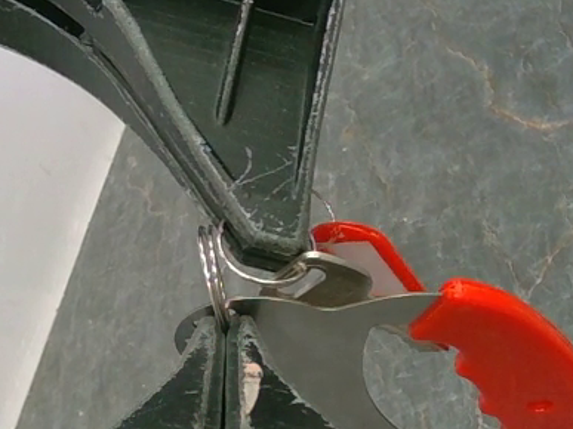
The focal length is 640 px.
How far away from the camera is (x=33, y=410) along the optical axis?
2.426 ft

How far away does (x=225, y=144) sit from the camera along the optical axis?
15.1cm

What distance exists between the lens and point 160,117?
0.507 ft

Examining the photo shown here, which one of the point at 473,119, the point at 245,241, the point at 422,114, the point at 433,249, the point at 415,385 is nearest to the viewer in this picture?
the point at 245,241

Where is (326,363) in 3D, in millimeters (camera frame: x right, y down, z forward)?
(10, 37, 158)

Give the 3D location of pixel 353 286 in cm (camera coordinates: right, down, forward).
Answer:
(1.5, 1.7, 15.1)

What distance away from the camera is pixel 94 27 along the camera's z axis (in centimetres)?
16.2

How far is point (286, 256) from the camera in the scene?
14.5 cm

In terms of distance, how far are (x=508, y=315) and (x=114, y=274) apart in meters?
0.715

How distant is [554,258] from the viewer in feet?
1.536

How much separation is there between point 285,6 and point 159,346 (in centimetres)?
54.6

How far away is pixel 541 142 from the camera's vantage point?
535 mm

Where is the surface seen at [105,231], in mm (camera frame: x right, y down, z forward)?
(-254, 24, 880)

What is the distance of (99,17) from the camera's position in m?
0.158

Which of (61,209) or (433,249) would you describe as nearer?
(433,249)

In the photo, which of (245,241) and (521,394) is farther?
(521,394)

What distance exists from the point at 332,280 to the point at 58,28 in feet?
0.332

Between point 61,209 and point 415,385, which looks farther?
point 61,209

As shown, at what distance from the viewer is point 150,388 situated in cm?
63.7

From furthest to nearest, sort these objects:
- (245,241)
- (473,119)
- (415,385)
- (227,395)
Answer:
1. (473,119)
2. (415,385)
3. (245,241)
4. (227,395)

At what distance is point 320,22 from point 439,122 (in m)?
0.465

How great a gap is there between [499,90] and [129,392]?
0.466 metres

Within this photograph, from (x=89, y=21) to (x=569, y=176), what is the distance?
42.8 centimetres
